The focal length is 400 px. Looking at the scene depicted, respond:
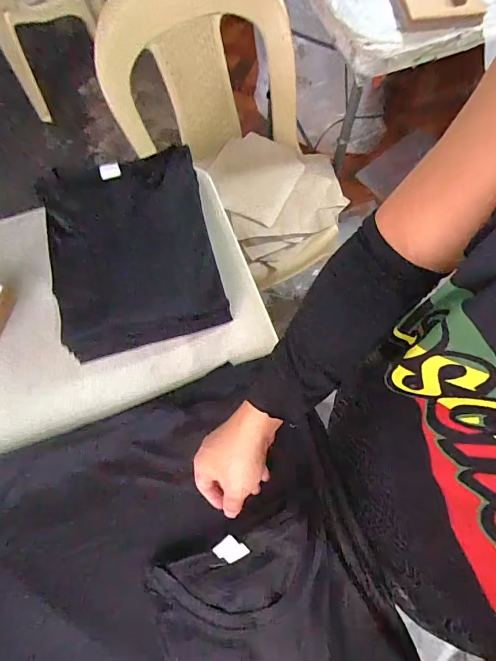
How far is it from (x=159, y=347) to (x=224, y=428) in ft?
0.66

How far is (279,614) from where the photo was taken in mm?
434

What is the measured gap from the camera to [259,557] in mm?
451

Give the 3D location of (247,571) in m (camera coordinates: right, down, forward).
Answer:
(-0.001, 0.268, 0.447)

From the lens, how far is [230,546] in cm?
44.6

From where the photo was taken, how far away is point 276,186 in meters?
1.04

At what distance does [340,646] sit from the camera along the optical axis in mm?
419

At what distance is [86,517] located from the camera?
498 millimetres

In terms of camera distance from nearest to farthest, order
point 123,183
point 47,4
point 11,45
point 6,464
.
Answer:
point 6,464 < point 123,183 < point 47,4 < point 11,45

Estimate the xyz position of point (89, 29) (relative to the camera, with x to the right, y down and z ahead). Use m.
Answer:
(-0.630, -1.196, 1.593)

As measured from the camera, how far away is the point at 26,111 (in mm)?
1675

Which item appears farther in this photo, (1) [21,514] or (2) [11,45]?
(2) [11,45]

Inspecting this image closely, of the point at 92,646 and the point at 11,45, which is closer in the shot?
the point at 92,646

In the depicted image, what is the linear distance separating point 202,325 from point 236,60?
1381 mm

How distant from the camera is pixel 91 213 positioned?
554 millimetres

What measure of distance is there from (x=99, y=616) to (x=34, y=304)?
418mm

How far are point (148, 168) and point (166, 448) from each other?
0.39 m

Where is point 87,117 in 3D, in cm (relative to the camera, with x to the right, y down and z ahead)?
(-73.5, -97.8, 184.0)

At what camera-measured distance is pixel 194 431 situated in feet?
1.67

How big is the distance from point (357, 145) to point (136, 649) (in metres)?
1.68

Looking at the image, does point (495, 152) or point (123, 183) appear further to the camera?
point (123, 183)

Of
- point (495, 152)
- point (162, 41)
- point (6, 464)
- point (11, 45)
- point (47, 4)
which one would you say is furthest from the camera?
point (11, 45)

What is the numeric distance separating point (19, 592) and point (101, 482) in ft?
0.49
